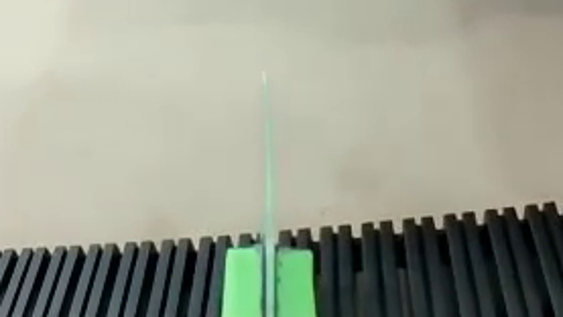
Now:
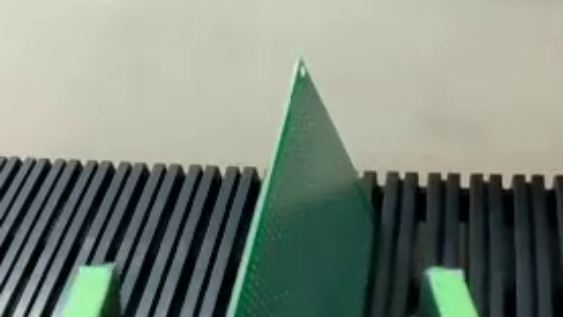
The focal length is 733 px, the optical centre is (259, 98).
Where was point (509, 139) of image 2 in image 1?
[406, 184]
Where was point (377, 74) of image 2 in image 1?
[267, 137]
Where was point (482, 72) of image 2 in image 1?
[370, 123]
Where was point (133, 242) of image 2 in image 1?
out of view
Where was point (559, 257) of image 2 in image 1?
[456, 292]
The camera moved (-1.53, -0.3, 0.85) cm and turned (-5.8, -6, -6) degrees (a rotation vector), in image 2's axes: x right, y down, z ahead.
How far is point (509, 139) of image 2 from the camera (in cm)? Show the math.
Match in image 1: (406, 184)
Lens distortion: too large to triangulate
Depth ~ 30.6 cm
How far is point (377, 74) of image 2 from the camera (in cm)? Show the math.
Match in image 1: (267, 137)
Lens distortion: small
Without the rotation = (267, 137) rotated by (5.8, 6, 6) degrees = (344, 67)
Shift in x = 344 - 377 = -33 px
Pixels from centre = 344 - 259 = 85 px
Depth = (focal length * move right - pixels from centre * move ahead) / shift = (733 * (-1.53) - 85 * 0.85) / (-33) = (-1121.49 - 72.25) / (-33) = -1193.74 / (-33) = 36.2 cm
